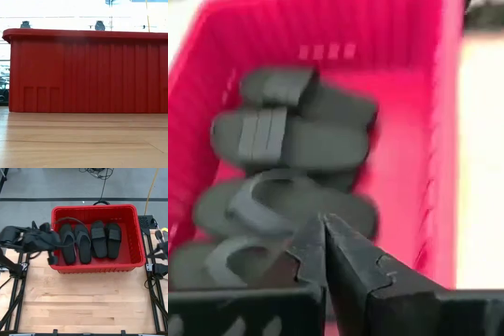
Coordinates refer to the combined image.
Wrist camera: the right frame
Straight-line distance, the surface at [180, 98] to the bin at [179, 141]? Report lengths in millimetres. 73 mm.
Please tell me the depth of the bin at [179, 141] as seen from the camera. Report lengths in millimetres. 484 mm.
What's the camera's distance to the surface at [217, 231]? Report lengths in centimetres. 43.3 cm.
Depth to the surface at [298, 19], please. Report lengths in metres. 0.554 m.
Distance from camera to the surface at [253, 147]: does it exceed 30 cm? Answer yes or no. Yes.
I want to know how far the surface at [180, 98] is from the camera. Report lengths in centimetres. 48.0 cm.
